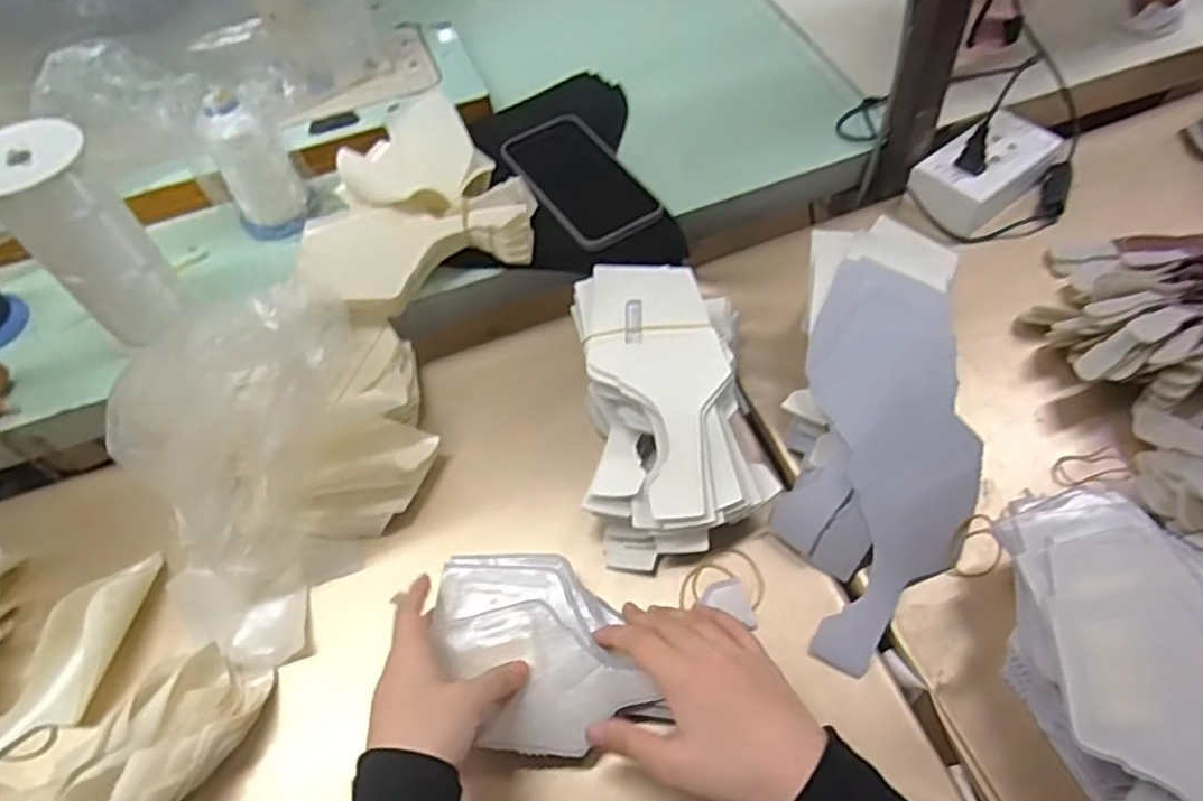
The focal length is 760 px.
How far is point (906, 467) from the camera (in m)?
0.488
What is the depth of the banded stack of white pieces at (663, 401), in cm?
53.0
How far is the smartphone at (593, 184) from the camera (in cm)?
65.8
